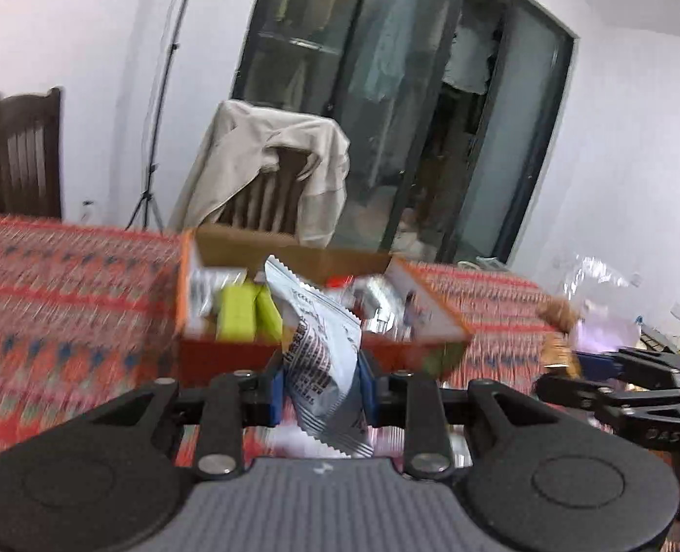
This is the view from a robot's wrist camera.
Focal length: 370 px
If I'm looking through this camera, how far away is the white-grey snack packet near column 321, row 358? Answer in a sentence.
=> In this image, the depth of the white-grey snack packet near column 321, row 358 is roughly 5 inches.
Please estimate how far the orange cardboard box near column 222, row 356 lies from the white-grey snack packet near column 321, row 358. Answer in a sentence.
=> The direct distance between the orange cardboard box near column 222, row 356 and the white-grey snack packet near column 321, row 358 works out to 8 inches.
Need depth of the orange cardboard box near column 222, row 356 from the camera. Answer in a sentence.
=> The orange cardboard box near column 222, row 356 lies at roughly 12 inches from the camera.
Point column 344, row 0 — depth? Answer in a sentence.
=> The camera is separated from point column 344, row 0 by 67 inches.
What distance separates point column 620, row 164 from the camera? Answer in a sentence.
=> The distance between the lens and point column 620, row 164 is 84 inches.
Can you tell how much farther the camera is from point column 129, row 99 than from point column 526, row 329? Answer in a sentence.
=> From the camera, point column 129, row 99 is more distant than point column 526, row 329 by 32 inches.
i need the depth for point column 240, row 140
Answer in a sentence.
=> The camera is separated from point column 240, row 140 by 45 inches.
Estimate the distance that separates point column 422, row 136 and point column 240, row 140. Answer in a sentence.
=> The estimated distance from point column 240, row 140 to point column 422, row 136 is 55 inches.
